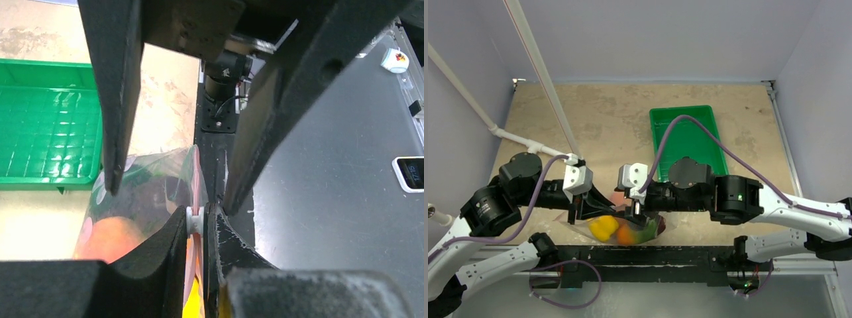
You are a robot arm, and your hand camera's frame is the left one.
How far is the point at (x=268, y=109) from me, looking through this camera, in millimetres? 106 millimetres.
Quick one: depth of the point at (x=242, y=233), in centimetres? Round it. 47 centimetres.
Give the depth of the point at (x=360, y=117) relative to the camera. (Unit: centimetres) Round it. 63 centimetres.
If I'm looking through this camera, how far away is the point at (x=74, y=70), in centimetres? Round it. 53 centimetres.
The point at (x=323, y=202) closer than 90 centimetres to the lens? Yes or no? Yes.
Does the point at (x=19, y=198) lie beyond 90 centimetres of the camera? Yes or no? No.
